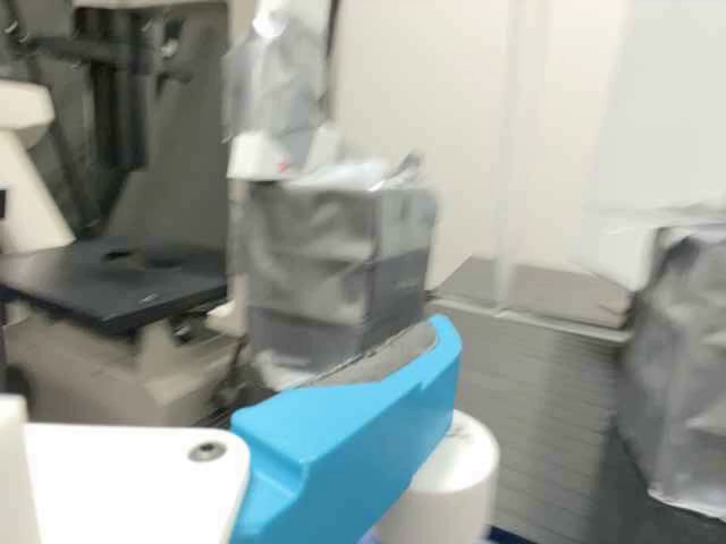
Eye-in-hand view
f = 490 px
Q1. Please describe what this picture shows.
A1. The picture shows a blurry indoor view with a blue and white gripper part in the foreground, a flat black platform on the left, and boxy objects under grey, plastic-like coverings behind it.

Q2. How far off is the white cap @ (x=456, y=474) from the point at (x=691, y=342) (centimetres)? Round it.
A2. Around 11 centimetres, point to point.

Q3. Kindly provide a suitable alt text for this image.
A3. A blue gripper part in front of covered, boxy equipment in a blurred room.

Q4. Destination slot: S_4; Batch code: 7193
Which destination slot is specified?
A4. The specified destination slot is S_4.

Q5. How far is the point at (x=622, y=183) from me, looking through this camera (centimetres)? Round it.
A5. The depth is 43 centimetres.

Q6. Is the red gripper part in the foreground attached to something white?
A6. The part is blue, not red.

